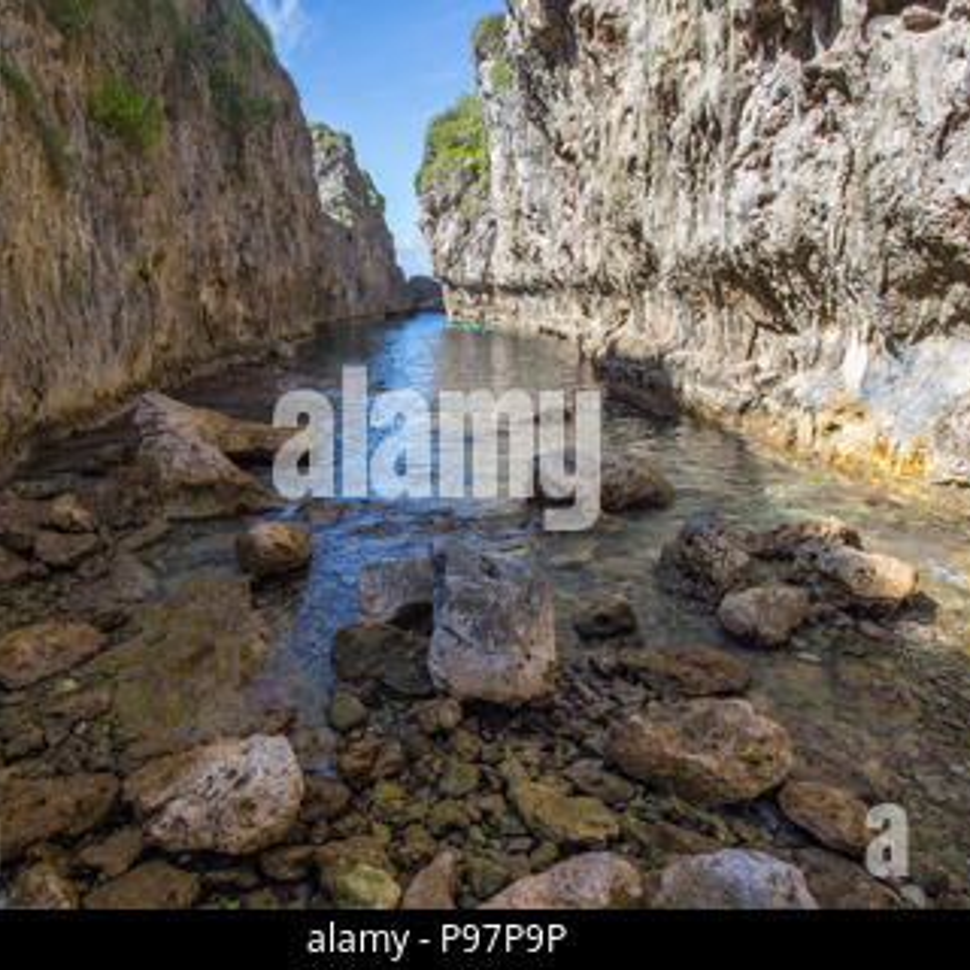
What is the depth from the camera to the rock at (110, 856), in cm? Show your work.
Opposite edges: (78, 869), (143, 837)
Actual size across the line of sight ≈ 36.4 cm
Size in pixels = sqrt((143 - 78)^2 + (869 - 837)^2) = 72 px
Focal length ≈ 640 px
Depth = focal length * actual size / size in pixels = 640 * 36.4 / 72 = 323.6 cm
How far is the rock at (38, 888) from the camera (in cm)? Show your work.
Opposite edges: (8, 891), (77, 891)
Actual size across the line of sight ≈ 31.9 cm
Size in pixels = 77 - 8 = 69 px
Depth = focal length * actual size / size in pixels = 640 * 31.9 / 69 = 295.9 cm
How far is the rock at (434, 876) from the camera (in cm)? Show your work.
Opposite edges: (444, 849), (444, 909)
Actual size across the line of sight ≈ 28.8 cm
Size in pixels = 909 - 849 = 60 px
Depth = focal length * actual size / size in pixels = 640 * 28.8 / 60 = 307.2 cm
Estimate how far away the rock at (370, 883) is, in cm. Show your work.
Opposite edges: (330, 885), (401, 889)
Actual size across the line of sight ≈ 34.2 cm
Size in pixels = sqrt((401 - 330)^2 + (889 - 885)^2) = 71 px
Depth = focal length * actual size / size in pixels = 640 * 34.2 / 71 = 308.3 cm
